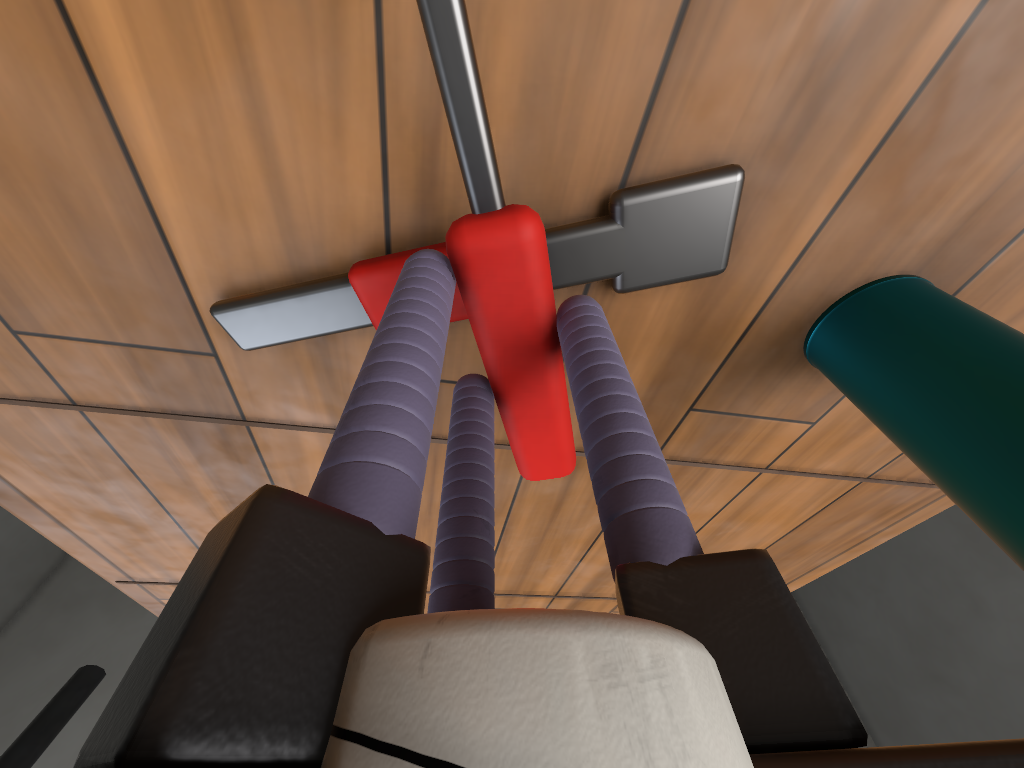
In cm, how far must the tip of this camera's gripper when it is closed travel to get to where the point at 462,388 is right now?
2.9

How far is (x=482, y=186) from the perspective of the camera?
0.10 m

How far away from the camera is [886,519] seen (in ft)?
1.10

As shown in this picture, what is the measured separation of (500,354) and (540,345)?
0.01m

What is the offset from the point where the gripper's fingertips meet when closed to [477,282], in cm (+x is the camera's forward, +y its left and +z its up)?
(-3.0, 0.4, 0.7)

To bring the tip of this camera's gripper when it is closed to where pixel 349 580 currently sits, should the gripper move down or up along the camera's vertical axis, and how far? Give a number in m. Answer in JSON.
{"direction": "down", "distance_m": 0.046}

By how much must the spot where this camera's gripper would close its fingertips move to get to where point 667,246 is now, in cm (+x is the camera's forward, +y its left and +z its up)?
(1.0, -7.0, 3.3)

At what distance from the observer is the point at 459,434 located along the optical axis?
0.13 m

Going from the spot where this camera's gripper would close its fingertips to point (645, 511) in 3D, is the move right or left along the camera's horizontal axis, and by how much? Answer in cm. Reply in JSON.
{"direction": "right", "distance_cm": 3.1}

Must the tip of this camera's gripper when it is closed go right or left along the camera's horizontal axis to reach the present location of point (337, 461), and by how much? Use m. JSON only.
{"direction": "left", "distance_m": 0.020}

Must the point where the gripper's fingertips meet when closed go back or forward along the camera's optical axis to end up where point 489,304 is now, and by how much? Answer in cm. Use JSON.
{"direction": "back", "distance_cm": 2.5}

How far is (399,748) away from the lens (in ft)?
0.10

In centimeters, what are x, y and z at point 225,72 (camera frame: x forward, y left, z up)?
(11.7, 9.2, 10.0)

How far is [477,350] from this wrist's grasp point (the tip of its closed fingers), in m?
0.06

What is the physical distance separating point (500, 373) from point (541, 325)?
2.4 centimetres

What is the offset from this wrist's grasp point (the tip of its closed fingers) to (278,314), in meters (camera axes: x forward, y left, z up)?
(0.026, 0.099, 0.008)

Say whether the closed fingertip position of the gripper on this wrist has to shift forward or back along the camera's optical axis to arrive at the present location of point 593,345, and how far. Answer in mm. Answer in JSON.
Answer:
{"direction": "back", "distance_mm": 35}

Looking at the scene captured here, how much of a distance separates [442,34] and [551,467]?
0.15 meters

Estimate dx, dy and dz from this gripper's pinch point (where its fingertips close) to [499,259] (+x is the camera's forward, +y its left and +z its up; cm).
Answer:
(-3.4, -0.3, 1.2)

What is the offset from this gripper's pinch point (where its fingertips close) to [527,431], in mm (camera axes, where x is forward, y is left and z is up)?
(17, -13, -44)
